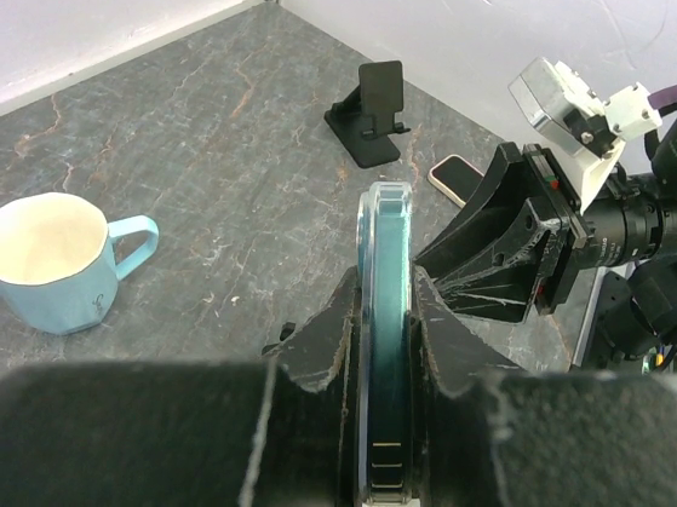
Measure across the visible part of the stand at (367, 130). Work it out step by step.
Physical size: about 13.6 cm
Endpoints: (360, 67), (371, 166)
Size in the image = sqrt((371 - 360)^2 + (166 - 67)^2) = 100 px
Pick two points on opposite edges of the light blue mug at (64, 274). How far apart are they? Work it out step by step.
Physical size: about 11.1 cm
Endpoints: (48, 330), (86, 200)
Size in the image = sqrt((86 - 48)^2 + (330 - 200)^2) = 135 px
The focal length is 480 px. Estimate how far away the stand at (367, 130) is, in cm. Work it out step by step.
Distance = focal length * physical size / size in the image = 480 * 13.6 / 100 = 65.3 cm
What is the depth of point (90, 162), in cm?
53.0
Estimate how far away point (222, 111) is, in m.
0.641
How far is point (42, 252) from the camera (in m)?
0.363
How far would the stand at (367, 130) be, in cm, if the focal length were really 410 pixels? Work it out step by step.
Distance = focal length * physical size / size in the image = 410 * 13.6 / 100 = 55.8 cm
